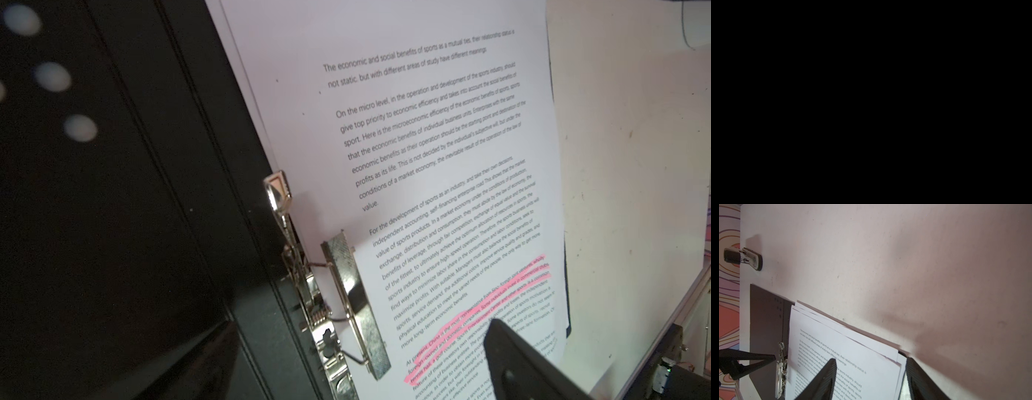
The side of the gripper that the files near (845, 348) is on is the left.
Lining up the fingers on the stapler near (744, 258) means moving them 0.320 m to the left and 0.055 m up.
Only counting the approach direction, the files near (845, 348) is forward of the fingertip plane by 0.044 m.
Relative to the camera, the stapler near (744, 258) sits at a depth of 0.281 m.
